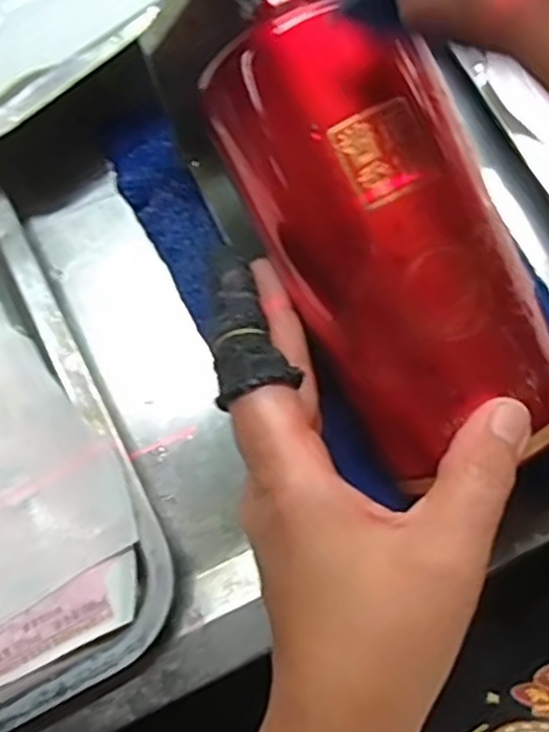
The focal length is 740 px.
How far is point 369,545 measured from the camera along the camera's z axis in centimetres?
21.4

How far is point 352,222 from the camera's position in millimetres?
239

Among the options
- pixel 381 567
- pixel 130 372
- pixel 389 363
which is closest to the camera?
pixel 381 567

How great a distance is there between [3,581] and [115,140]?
0.718 feet

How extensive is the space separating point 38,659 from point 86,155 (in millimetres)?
238

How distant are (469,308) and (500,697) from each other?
0.489ft

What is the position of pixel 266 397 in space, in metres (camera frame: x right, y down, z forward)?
(-0.002, 0.010, 0.231)

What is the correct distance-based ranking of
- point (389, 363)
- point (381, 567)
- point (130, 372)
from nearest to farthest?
point (381, 567), point (389, 363), point (130, 372)

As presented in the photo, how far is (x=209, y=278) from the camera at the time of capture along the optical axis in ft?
1.190

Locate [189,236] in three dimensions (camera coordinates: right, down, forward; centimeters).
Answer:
(-4.1, -6.5, 36.8)

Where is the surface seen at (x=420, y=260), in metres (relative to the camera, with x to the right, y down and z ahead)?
(0.048, -0.034, 0.236)

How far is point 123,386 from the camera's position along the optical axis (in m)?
0.351

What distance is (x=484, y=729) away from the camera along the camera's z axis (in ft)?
0.856

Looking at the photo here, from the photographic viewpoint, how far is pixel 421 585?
212 millimetres

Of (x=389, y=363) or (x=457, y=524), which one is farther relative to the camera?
(x=389, y=363)

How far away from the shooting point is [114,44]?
323mm

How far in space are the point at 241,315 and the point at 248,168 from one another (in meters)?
0.058

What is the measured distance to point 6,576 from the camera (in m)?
0.332

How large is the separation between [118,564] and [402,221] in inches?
7.46

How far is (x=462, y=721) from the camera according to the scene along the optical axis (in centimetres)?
27.4

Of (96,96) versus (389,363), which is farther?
(96,96)
